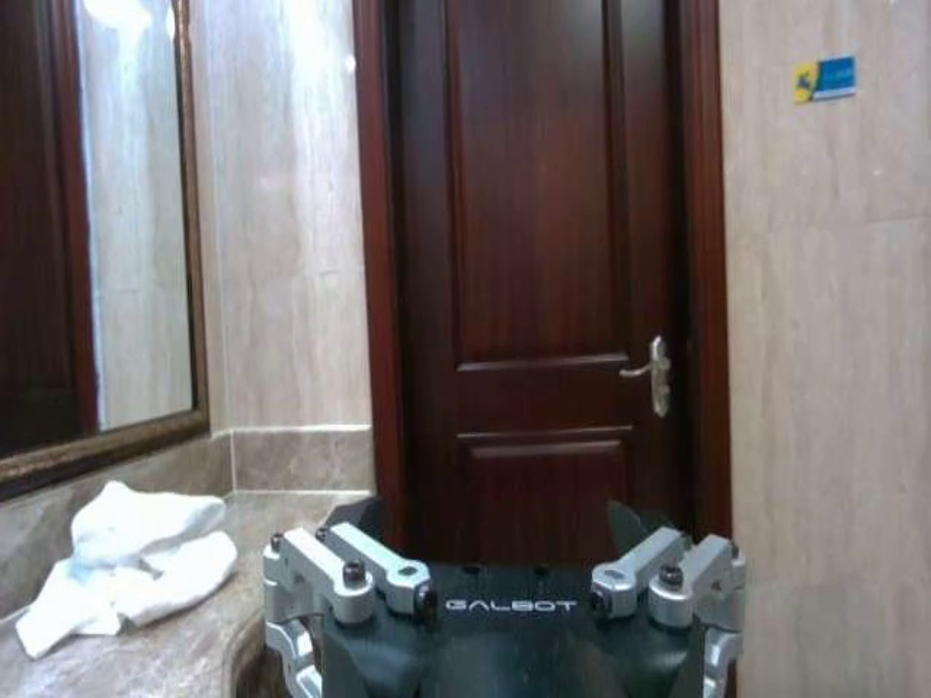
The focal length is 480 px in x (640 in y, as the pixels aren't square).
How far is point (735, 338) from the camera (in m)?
1.093
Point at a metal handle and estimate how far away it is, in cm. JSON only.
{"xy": [658, 370], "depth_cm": 119.3}
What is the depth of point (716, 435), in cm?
108.1
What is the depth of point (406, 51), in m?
1.268
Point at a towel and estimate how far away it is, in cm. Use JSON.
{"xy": [150, 556], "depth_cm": 74.4}
